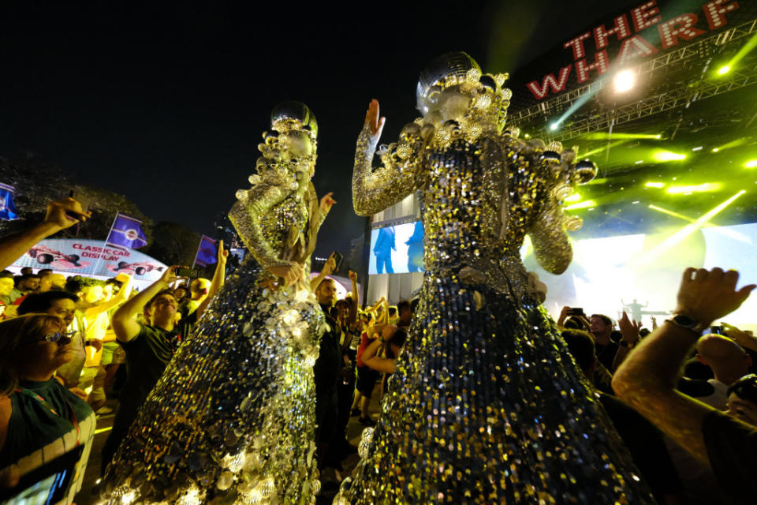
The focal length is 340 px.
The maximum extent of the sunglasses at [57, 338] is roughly 154 mm.
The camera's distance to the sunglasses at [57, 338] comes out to 1054 mm.
